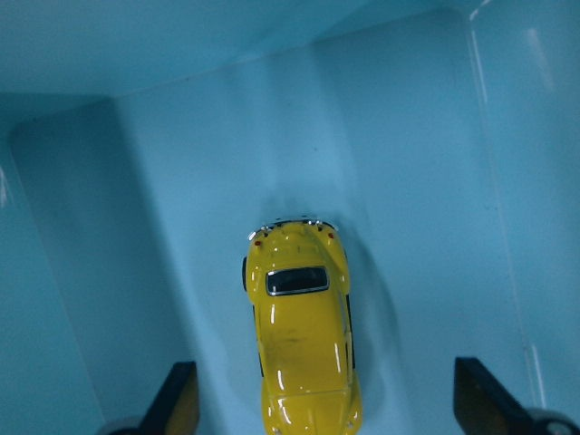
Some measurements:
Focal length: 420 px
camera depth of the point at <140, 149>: 7.9 inches
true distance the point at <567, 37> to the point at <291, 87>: 4.3 inches
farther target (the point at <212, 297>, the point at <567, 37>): The point at <212, 297>
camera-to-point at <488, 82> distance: 7.6 inches
